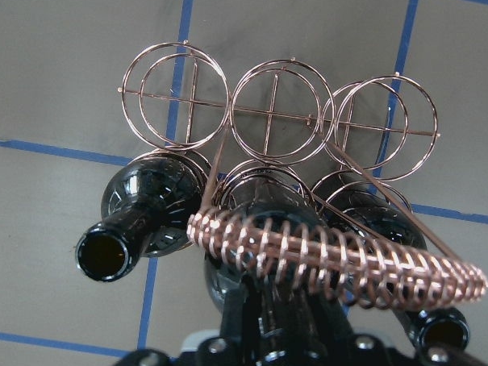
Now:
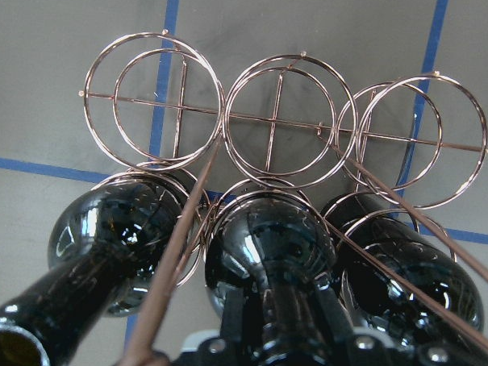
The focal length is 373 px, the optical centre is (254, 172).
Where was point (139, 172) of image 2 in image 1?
[164, 151]
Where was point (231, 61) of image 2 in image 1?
[235, 63]
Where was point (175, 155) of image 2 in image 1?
[188, 141]
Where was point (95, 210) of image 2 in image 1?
[135, 177]
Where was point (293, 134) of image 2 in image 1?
[286, 124]
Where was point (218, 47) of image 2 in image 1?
[224, 52]
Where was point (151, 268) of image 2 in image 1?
[179, 221]
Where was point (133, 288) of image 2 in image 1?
[165, 235]
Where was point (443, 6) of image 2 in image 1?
[412, 16]
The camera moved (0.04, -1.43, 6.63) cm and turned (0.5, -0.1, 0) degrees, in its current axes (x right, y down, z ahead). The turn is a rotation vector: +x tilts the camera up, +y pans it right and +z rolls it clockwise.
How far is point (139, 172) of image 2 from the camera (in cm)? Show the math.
In image 1: (164, 151)
Lens distortion: small
Corrected for the turn = (164, 151) rotated by (-0.5, 0.1, 0) degrees = (165, 154)
Parallax in x = 165 - 139 = 26 px
Pixels from centre = 165 - 254 = -89 px
Depth = (focal length * move right - pixels from centre * move ahead) / parallax = (373 * 0.04 - (-89) * 6.63) / 26 = (14.92 - (-590.07)) / 26 = 604.99 / 26 = 23.3 cm
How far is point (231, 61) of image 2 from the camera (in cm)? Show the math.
In image 1: (235, 63)
Lens distortion: small
Corrected for the turn = (235, 63) rotated by (-0.5, 0.1, 0) degrees = (236, 67)
Parallax in y = 67 - 61 = 6 px, too small to triangulate
Estimated depth ≈ 33.6 cm
